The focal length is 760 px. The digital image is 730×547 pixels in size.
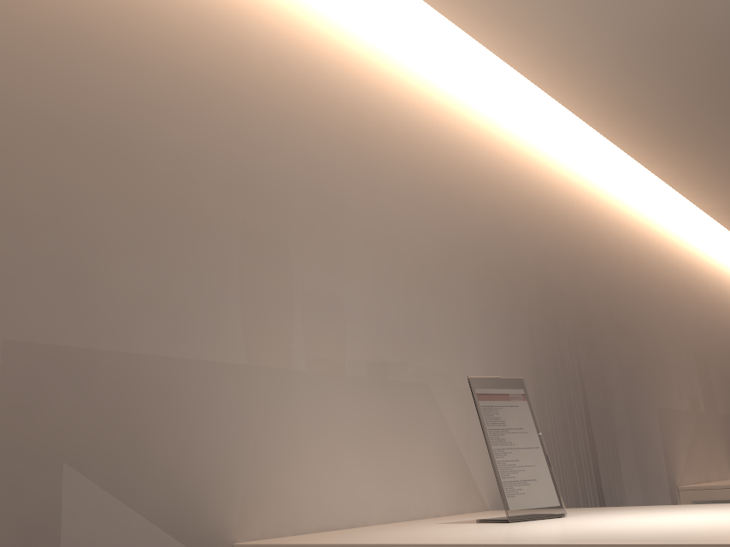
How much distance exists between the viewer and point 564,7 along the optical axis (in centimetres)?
240

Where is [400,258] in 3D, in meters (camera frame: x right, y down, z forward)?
(0.10, -0.04, 2.20)

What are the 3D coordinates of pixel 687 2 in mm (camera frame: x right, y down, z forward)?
(1019, -857, 2408)

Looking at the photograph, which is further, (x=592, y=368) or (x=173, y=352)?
(x=592, y=368)

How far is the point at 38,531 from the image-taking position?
1.23 metres

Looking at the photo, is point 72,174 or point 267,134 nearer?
point 72,174

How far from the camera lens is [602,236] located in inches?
137

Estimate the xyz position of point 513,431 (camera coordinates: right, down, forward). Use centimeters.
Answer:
(35, 37, 176)

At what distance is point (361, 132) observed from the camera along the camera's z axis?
2.18m

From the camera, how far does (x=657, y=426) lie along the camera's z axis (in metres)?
3.51

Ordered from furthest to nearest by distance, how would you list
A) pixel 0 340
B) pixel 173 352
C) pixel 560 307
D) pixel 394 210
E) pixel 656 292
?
pixel 656 292
pixel 560 307
pixel 394 210
pixel 173 352
pixel 0 340

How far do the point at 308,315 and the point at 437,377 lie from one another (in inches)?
21.4

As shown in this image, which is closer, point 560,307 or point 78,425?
point 78,425

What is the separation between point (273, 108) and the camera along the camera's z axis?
1912 mm

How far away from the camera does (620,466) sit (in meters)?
3.08

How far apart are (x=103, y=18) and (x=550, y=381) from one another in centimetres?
193

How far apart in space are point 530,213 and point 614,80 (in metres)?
0.58

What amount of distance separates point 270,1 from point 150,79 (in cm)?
52

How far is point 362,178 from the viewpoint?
2.14 meters

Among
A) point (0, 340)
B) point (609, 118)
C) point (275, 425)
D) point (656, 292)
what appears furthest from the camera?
point (656, 292)

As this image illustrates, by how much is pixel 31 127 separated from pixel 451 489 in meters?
1.44

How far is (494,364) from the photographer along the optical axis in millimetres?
2479

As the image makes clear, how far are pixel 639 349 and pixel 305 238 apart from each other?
87.8 inches
